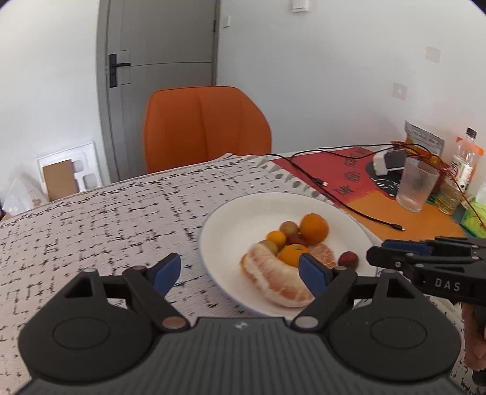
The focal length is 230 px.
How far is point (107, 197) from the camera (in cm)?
36.5
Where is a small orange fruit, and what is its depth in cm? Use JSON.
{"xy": [314, 228], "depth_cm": 27.2}
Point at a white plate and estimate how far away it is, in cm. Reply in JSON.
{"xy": [243, 221], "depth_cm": 30.0}
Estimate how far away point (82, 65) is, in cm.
98.7
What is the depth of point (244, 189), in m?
0.41
